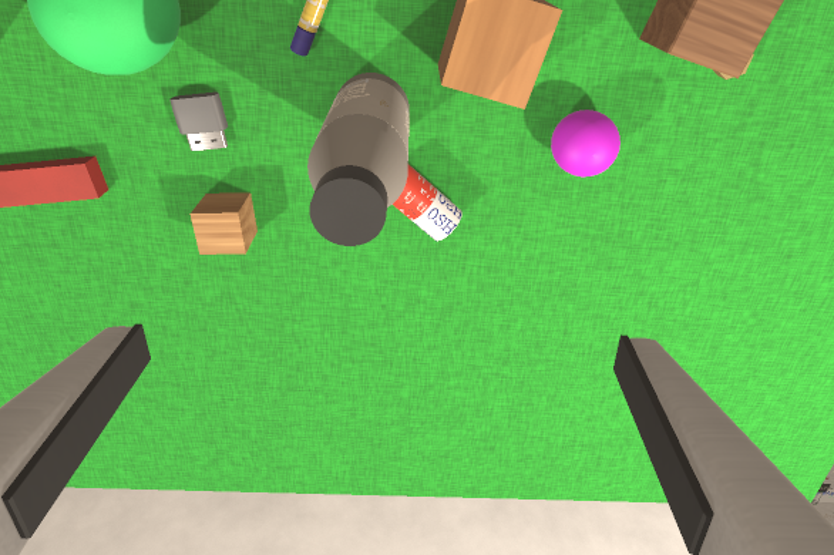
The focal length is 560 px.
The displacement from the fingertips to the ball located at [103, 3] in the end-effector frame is 138 mm to the left, 55 mm up and 167 mm forward.
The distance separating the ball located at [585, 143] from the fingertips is 225 mm.
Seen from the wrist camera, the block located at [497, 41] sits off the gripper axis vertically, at 35 mm up.
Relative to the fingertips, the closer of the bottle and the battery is the bottle.
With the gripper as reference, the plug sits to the left.
